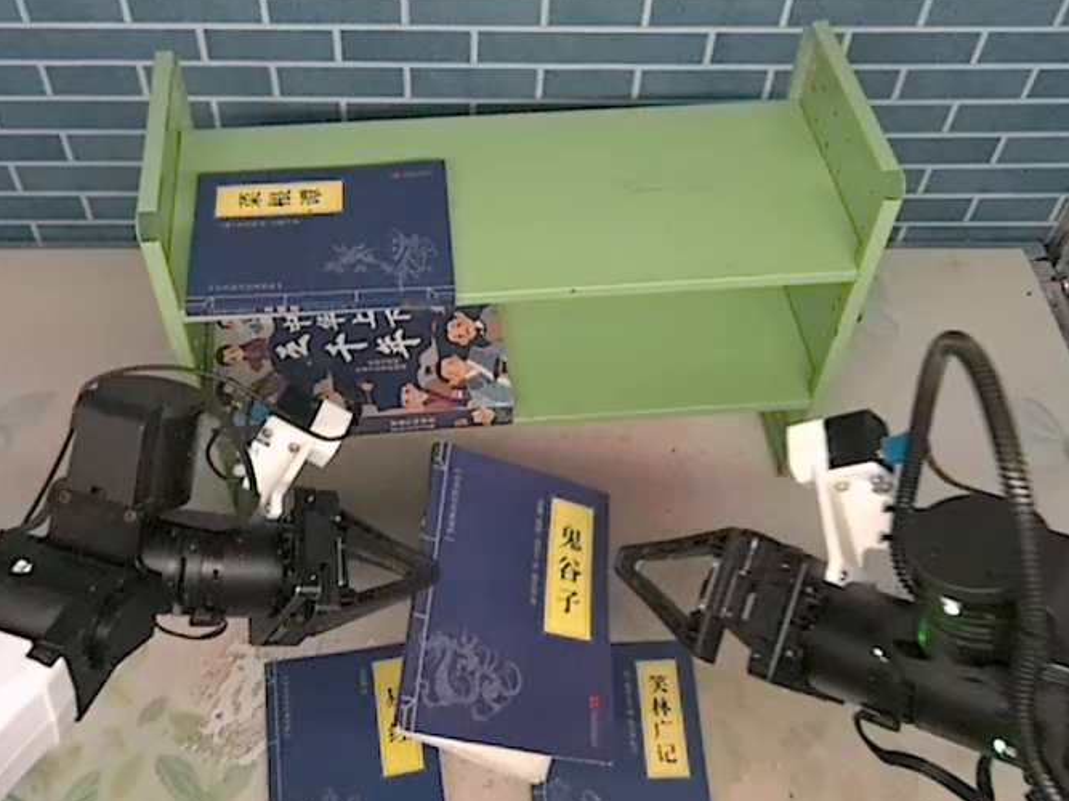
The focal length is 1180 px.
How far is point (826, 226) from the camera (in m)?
0.885
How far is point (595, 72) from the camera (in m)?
1.134
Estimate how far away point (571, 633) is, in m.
0.737
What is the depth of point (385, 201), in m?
0.873
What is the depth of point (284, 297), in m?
0.815
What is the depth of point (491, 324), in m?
0.999
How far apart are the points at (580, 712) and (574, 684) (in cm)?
2.4
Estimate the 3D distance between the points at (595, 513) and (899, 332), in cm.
55.2
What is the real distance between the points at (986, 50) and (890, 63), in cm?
8.9
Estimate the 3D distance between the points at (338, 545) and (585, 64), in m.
0.617
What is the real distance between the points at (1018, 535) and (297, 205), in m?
0.572
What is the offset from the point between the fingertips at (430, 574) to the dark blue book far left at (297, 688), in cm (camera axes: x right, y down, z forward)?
-11.1, 12.9, 21.1
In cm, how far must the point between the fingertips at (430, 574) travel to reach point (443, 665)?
5.5
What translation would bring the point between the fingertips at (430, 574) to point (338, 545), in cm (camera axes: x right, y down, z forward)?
-5.1, -2.4, -4.0
